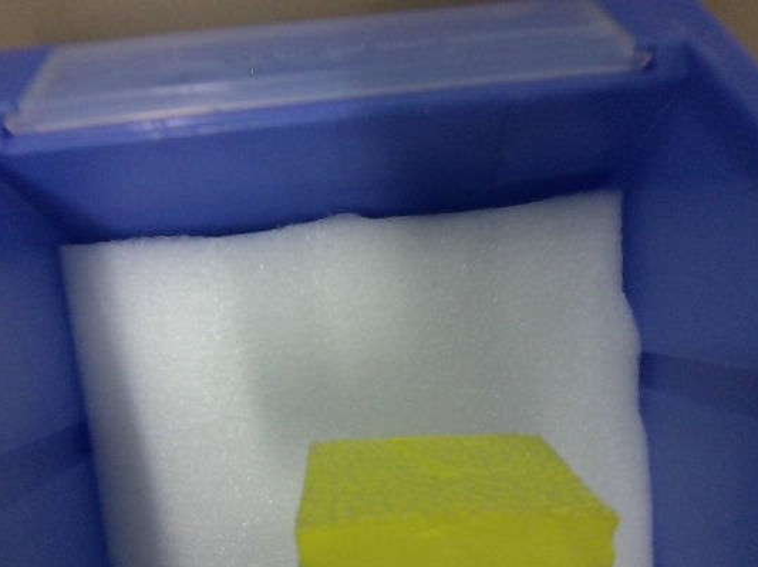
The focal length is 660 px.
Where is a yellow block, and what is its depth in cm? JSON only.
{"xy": [455, 562], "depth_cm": 13.4}
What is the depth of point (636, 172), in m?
0.194
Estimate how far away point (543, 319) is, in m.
0.204
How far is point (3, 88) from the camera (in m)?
0.166
